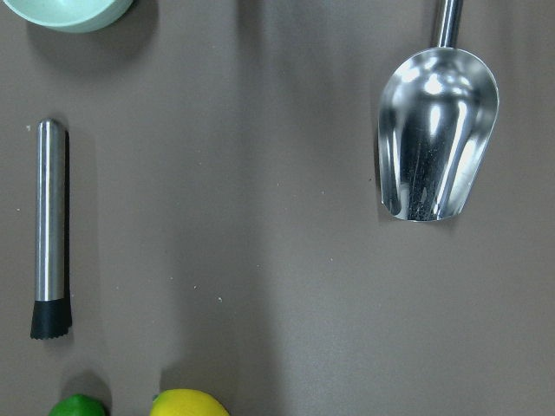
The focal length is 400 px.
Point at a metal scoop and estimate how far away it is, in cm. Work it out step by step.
Location: (440, 99)
Edge pixels: (383, 92), (491, 130)
Apparent size = √((491 - 383)² + (130 - 92)²) = 114 px
Actual size ≈ 9.4 cm
Distance from the camera = focal length × actual size / apparent size = 400 × 9.4 / 114 = 33.0 cm
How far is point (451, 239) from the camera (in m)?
0.368
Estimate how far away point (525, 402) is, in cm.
36.3
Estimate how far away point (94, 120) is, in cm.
39.3
